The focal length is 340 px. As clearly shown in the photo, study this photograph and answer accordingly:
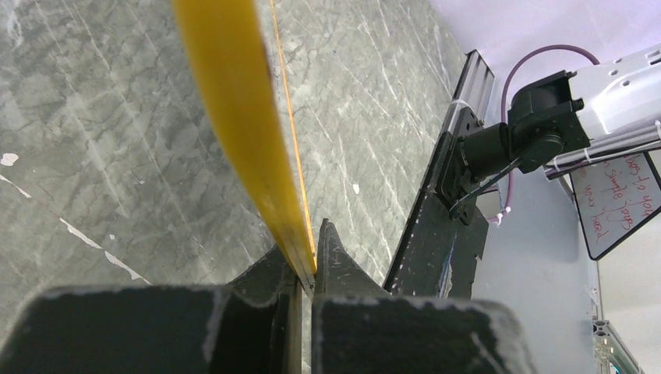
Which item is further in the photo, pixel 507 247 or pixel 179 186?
pixel 507 247

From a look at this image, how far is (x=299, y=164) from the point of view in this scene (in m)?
0.282

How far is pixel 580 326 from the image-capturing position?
0.593 meters

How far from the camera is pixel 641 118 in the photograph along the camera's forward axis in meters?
0.325

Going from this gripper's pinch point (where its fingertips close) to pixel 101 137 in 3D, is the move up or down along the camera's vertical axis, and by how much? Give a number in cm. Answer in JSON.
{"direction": "up", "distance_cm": 4.8}

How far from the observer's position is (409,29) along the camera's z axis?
0.491 metres

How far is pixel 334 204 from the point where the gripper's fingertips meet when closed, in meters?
0.152

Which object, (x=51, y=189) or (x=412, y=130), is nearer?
(x=51, y=189)

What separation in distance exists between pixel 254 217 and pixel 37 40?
16.4 centimetres

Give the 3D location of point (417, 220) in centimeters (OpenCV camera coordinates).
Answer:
(9.6, 3.5, 36.8)

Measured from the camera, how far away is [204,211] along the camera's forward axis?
22.4 centimetres

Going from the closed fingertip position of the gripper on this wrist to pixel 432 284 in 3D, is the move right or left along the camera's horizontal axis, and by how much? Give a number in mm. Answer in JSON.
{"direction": "right", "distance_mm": 114}

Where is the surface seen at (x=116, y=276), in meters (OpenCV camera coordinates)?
(-0.117, 0.048, 0.183)

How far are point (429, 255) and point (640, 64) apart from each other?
0.888ft

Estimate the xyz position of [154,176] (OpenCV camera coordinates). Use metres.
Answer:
(-0.110, -0.008, 0.210)

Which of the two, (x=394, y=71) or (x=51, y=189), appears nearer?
(x=51, y=189)

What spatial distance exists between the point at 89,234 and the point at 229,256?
81 mm

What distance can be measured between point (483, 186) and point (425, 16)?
0.300 m

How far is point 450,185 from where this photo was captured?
41.7cm

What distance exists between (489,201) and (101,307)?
519 millimetres

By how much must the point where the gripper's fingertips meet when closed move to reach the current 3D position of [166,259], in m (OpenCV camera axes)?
(-0.092, 0.025, 0.052)

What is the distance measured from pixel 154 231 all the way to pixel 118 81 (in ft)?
0.326

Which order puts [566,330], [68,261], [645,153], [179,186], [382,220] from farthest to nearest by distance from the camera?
1. [645,153]
2. [566,330]
3. [382,220]
4. [179,186]
5. [68,261]

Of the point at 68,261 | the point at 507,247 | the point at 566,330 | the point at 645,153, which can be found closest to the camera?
the point at 68,261

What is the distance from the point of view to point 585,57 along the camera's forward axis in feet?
1.910

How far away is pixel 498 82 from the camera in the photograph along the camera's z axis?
66.6 centimetres

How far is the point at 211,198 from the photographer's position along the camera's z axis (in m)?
0.230
